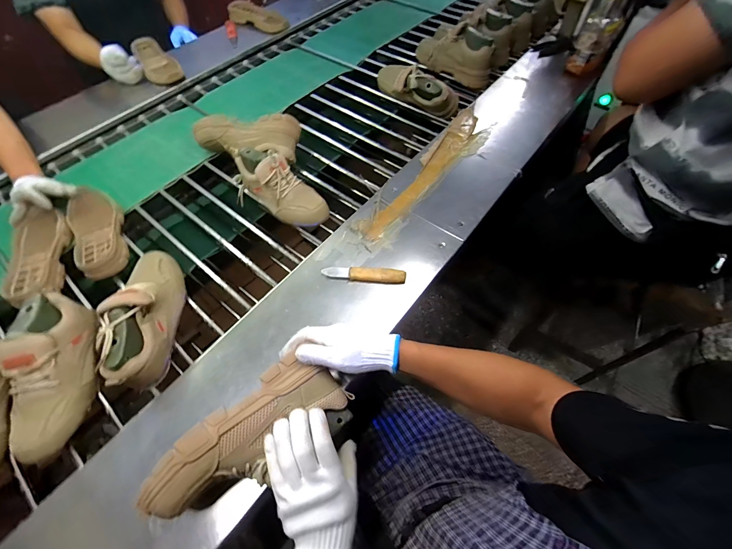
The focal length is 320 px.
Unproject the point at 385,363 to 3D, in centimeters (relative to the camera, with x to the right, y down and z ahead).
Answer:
(2.9, 12.9, 46.5)

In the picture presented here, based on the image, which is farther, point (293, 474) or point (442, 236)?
point (442, 236)

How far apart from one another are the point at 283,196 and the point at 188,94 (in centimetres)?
67.0

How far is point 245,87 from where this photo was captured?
1.085m

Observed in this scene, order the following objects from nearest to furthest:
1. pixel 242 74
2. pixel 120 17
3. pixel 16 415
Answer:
1. pixel 16 415
2. pixel 242 74
3. pixel 120 17

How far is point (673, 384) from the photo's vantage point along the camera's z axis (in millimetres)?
1136

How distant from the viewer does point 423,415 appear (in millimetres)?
638

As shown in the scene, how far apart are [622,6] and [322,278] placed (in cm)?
106.3

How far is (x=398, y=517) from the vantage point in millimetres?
450

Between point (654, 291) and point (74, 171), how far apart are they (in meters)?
1.508

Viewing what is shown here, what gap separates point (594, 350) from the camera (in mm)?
1297

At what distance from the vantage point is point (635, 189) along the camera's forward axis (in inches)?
23.82

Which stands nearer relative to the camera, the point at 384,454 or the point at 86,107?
the point at 384,454

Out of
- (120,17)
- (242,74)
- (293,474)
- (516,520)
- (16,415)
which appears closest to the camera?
(516,520)

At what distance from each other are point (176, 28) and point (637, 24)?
1557mm

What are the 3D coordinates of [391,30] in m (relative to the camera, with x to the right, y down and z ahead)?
(0.101, -0.950, 1.247)

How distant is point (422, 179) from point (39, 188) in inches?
34.74

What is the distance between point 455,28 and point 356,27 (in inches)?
20.32

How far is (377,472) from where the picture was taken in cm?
58.8

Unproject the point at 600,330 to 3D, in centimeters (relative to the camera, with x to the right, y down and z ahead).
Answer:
(88.3, 20.9, 120.2)

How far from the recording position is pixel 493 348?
53.21 inches

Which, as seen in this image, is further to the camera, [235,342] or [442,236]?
[442,236]

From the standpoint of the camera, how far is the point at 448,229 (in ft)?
2.286
